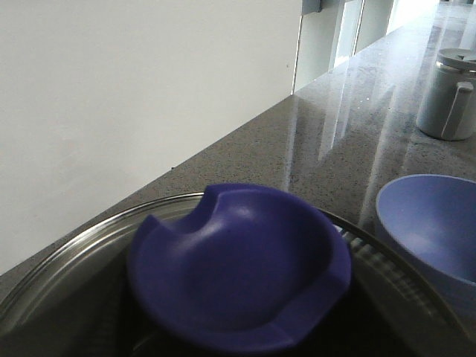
Q: gripper to the lighter blue bowl at 425,219: go left or go right? Answer in a sentence.
A: Horizontally, the lighter blue bowl at 425,219 is offset from the gripper to the right.
Q: what's the forward distance to the lighter blue bowl at 425,219 from the fingertips along the approach axis
Answer in a sentence.
A: The forward distance from the fingertips along the tool axis to the lighter blue bowl at 425,219 is 24.0 cm.
